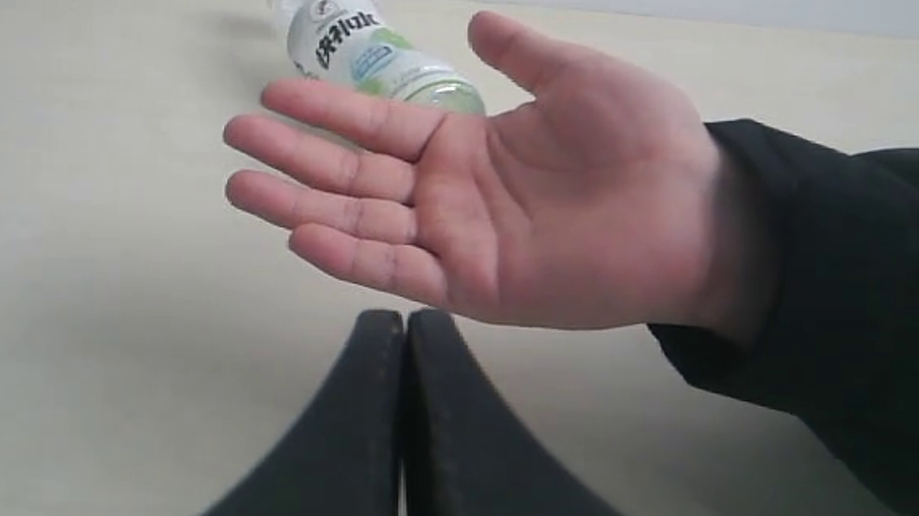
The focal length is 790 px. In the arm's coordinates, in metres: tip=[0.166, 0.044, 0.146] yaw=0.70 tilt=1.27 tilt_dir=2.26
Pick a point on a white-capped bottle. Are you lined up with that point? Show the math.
White-capped bottle: at (361, 49)
Where the gripper would land if lowered straight down: below the picture
Offset right in the picture ≈ -0.016 m
Offset up in the picture ≈ 0.296 m
Picture right, in the arm's axes = (cos(yaw), sin(yaw)) = (cos(0.70), sin(0.70)) = (0.765, 0.644)
Picture up, in the arm's axes = (-sin(yaw), cos(yaw)) = (-0.644, 0.765)
Move = offset right × picture right + offset up × picture up = -0.016 × (0.765, 0.644) + 0.296 × (-0.644, 0.765) = (-0.203, 0.216) m
New position = tip + move = (0.166, 0.044) + (-0.203, 0.216) = (-0.037, 0.260) m
Distance to move = √((-0.203)² + 0.216²) = 0.296 m
Lined up (within 0.02 m)? 0.296 ≥ 0.02, so no
